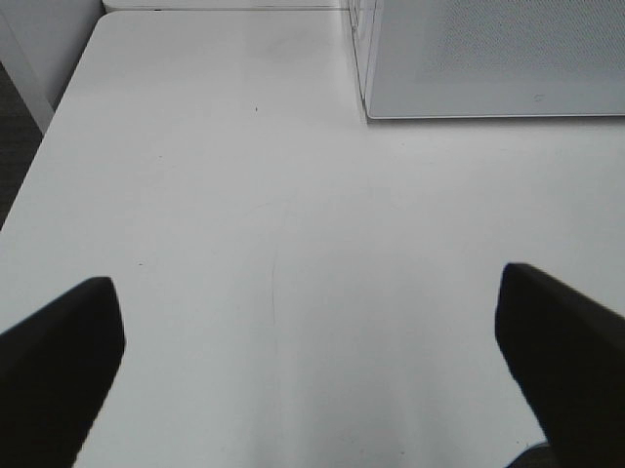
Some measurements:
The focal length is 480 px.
Q1. depth of the microwave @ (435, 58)
[cm]
A1. 46.7 centimetres.

Q2. gripper has to go right for the microwave? Write 1 for yes and 0 for no.
A2. 1

